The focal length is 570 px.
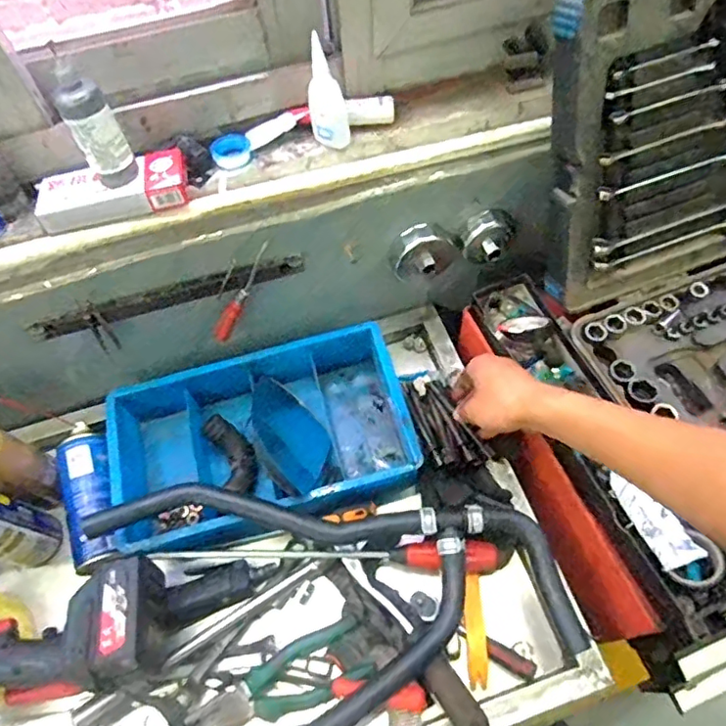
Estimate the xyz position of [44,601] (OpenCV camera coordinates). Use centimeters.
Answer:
(-38.3, 28.6, 68.7)

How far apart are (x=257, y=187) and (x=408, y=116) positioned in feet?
0.59

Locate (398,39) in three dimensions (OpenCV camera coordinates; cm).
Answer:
(3.6, -33.0, 58.3)

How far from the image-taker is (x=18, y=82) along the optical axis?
1.708 feet

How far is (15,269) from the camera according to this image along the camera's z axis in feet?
1.87

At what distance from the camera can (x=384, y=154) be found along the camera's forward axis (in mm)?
600

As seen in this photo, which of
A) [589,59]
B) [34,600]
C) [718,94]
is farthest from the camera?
[34,600]

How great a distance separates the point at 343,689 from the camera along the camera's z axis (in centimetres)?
59.7

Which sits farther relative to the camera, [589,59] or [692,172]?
[692,172]

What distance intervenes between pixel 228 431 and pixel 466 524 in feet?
1.02

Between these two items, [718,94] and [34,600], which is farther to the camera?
[34,600]

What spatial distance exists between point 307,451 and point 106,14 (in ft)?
4.06

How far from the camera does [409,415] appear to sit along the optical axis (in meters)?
0.68

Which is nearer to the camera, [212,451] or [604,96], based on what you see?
[604,96]

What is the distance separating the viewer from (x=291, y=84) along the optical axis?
58.7cm

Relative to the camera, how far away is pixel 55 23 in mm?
1345

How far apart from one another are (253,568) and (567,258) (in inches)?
20.06

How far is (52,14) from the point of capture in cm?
132.9

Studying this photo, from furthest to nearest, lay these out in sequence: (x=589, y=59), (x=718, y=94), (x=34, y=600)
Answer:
(x=34, y=600)
(x=718, y=94)
(x=589, y=59)

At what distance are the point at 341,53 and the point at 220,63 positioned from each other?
0.434ft

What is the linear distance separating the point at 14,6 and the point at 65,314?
113.8 cm

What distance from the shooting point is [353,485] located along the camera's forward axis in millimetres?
654

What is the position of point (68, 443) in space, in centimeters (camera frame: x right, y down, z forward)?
(-36.1, 9.9, 70.1)
